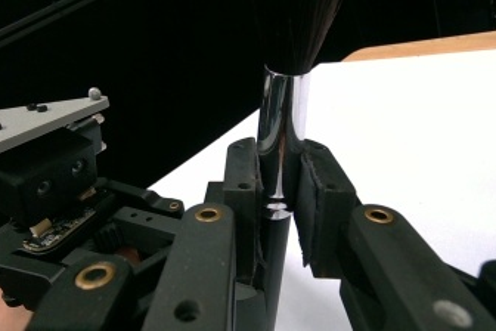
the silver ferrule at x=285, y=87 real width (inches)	0.5
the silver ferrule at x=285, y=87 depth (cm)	7.9
